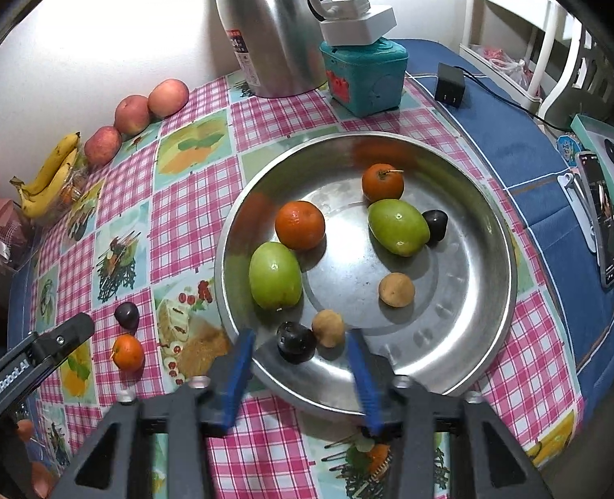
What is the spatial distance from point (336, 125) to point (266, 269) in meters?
0.192

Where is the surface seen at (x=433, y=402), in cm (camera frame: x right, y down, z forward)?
(4.2, 4.9, 6.3)

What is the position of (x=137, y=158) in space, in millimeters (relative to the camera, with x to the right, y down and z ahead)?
(-262, -150, 311)

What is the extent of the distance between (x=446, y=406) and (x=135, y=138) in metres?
0.526

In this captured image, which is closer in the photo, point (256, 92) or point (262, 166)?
point (262, 166)

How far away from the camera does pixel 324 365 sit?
169mm

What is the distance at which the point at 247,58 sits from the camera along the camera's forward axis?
0.812ft

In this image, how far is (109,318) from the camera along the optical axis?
8.51 inches

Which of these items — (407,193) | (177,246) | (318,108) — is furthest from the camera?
(318,108)

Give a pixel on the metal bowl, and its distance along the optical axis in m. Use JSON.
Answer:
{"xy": [483, 317], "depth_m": 0.149}

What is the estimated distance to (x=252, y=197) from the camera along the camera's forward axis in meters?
0.204

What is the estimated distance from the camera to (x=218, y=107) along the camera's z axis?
31.9 cm

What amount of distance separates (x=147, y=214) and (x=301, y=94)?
255mm

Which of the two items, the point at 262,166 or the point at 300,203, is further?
the point at 262,166

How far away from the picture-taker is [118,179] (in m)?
0.301

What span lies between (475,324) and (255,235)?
0.626 feet

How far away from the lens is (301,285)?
17.7 centimetres

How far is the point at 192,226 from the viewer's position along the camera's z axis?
23.8 cm
